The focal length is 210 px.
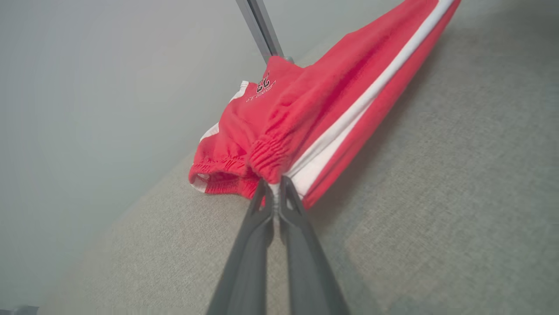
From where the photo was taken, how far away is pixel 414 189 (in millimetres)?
165

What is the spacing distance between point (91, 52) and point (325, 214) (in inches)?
20.28

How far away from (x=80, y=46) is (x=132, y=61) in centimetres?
8.6

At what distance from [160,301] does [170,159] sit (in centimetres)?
44.1

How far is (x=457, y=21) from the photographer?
265mm

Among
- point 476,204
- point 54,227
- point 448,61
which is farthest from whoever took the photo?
point 54,227

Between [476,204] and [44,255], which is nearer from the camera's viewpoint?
[476,204]

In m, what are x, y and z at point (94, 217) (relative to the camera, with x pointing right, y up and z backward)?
(-0.453, -0.124, -0.516)

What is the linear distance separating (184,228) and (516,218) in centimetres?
28.3

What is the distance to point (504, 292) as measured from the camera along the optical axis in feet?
0.377

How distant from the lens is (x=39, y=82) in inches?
14.33

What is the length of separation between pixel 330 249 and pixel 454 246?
81 millimetres

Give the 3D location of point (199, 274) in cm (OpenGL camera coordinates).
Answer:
(-7.2, -9.7, -19.3)

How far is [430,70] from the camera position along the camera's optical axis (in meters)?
0.231

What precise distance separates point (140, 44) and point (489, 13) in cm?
58.1

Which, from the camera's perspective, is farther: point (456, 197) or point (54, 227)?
point (54, 227)

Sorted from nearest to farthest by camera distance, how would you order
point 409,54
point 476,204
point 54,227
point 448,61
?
1. point 476,204
2. point 409,54
3. point 448,61
4. point 54,227

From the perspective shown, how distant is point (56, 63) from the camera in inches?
14.44

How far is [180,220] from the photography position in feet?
0.816

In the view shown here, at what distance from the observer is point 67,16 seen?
1.148 ft

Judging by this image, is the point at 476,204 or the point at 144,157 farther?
the point at 144,157

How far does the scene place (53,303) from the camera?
0.261 meters

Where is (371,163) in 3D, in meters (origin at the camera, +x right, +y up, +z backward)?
(0.083, 0.004, -0.192)
